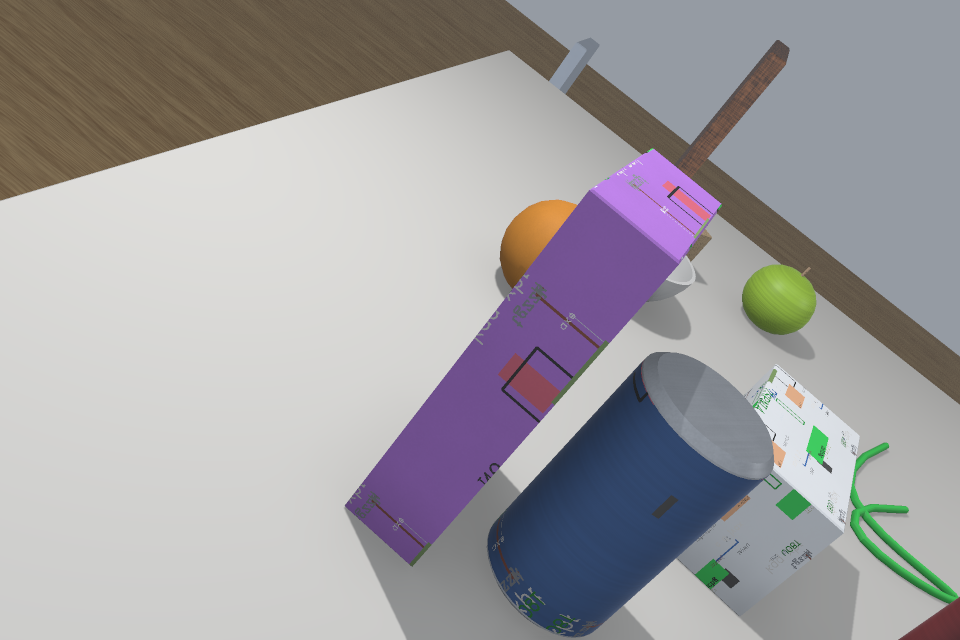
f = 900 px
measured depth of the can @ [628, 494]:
13.8 inches
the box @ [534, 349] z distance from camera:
12.7 inches
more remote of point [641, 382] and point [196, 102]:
Point [196, 102]
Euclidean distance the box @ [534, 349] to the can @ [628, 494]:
2.9 inches
